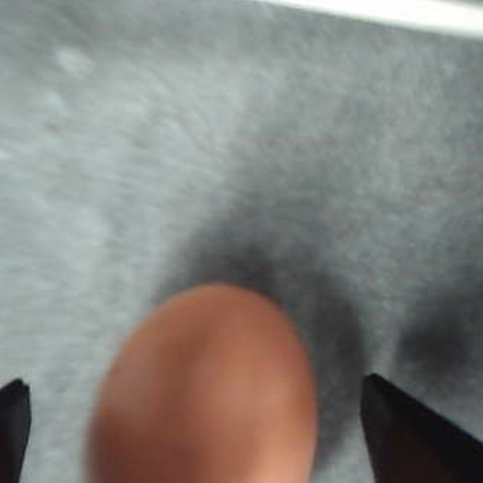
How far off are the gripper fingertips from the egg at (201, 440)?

roughly 1.4 centimeters

